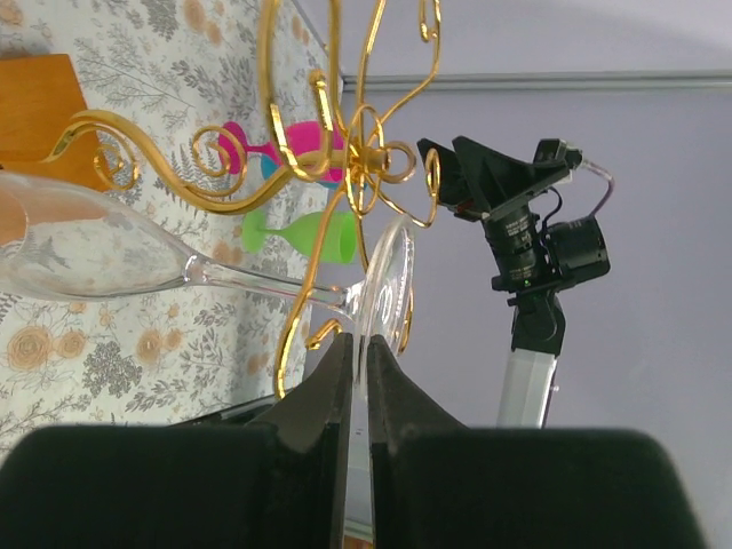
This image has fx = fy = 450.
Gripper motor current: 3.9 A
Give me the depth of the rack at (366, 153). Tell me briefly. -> Maybe 225 mm.
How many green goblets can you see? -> Just one
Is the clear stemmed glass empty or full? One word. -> Empty
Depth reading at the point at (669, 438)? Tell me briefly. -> Around 858 mm.
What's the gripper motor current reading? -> The gripper motor current is 3.9 A.
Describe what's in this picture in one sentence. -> A black gripper holds the base of a clear stemmed glass by a curly gold wire rack, with colorful plastic goblets on a floral-patterned surface and another robot arm in the background.
